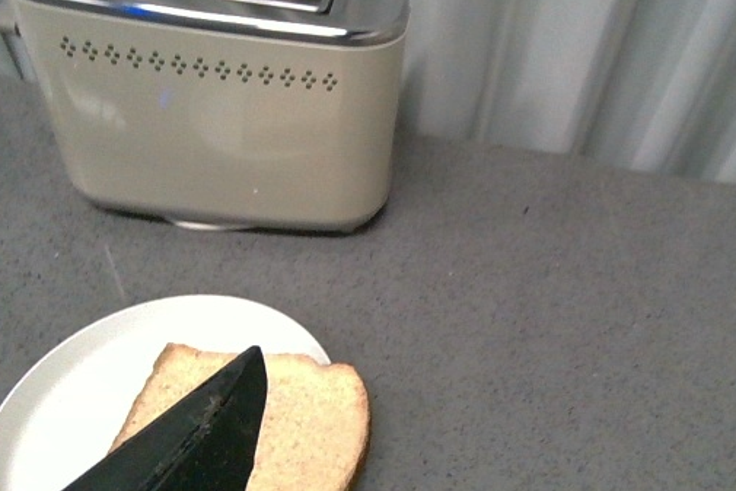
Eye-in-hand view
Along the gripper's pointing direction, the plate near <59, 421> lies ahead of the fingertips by 15cm.
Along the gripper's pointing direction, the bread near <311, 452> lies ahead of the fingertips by 14cm.
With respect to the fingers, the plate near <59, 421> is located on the left.
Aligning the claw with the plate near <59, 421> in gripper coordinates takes 23cm left and 19cm down.
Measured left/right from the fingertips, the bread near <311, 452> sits 8cm left.
